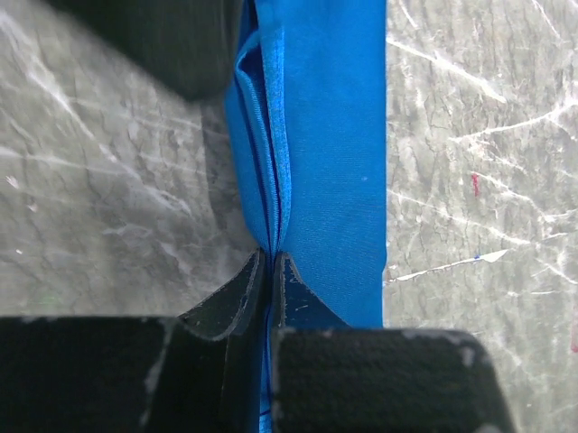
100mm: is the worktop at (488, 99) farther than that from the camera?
Yes
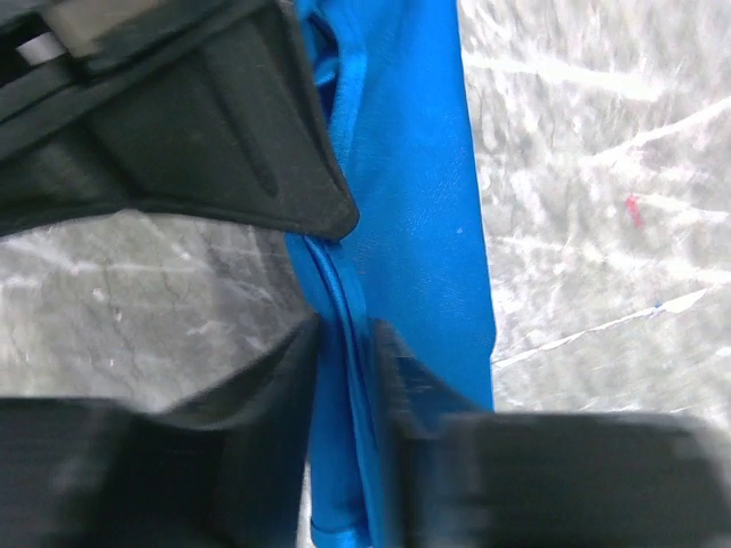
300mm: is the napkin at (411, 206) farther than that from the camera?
No
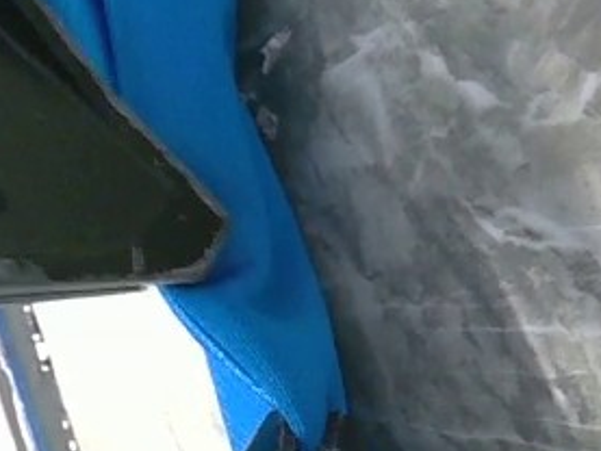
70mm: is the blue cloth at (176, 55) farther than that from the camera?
Yes
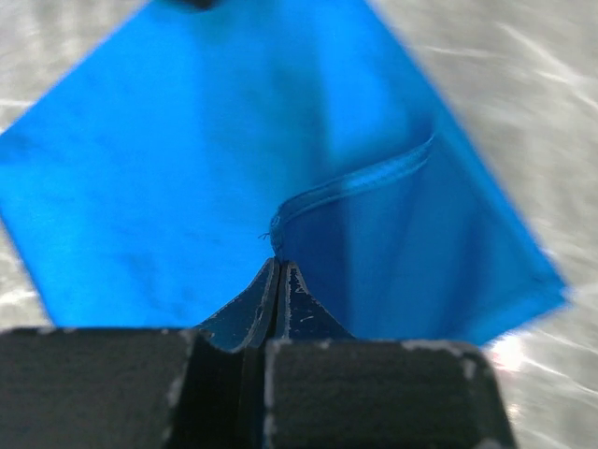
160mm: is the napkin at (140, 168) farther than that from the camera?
Yes
